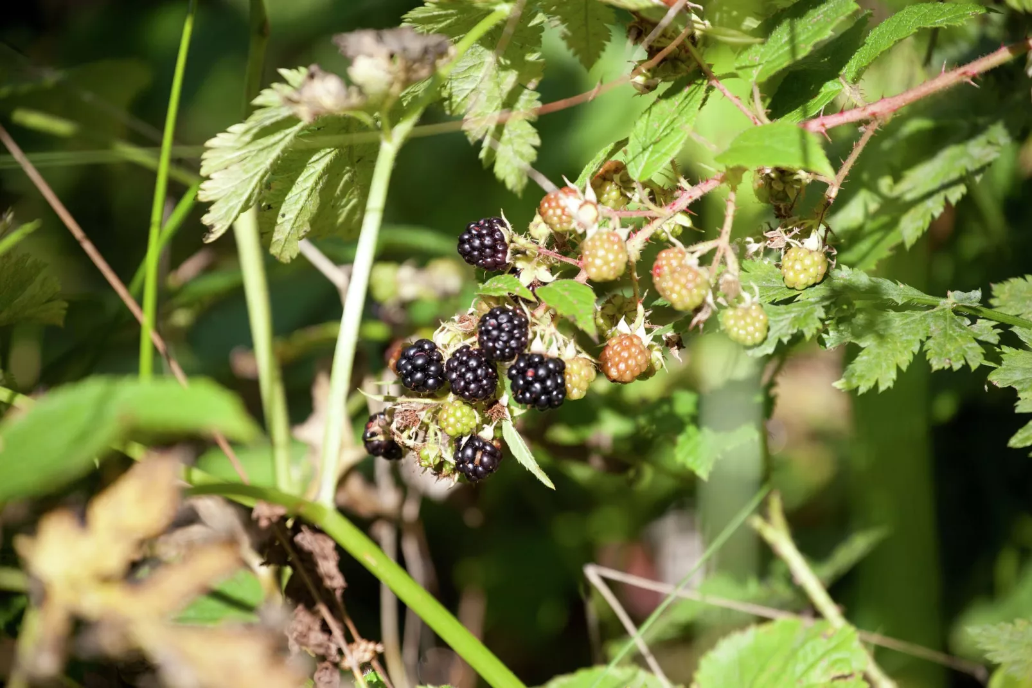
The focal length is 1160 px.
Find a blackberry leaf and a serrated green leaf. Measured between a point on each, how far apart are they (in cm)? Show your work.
Blackberry leaf: at (664, 128), depth: about 27.6 cm
Serrated green leaf: at (247, 156), depth: about 27.8 cm
Difference in the image plane: about 10.0 cm
Depth difference = 27.8 - 27.6 = 0.2 cm
Straight-line distance = sqrt(difference in the image plane^2 + depth difference^2) = sqrt(10.0^2 + 0.2^2) = 10.0 cm
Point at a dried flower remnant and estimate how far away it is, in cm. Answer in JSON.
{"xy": [390, 58], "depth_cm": 26.1}
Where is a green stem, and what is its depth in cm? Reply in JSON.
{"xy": [353, 323], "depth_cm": 28.2}
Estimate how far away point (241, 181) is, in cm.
27.9
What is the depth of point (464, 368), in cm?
26.2
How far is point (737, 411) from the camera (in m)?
0.357
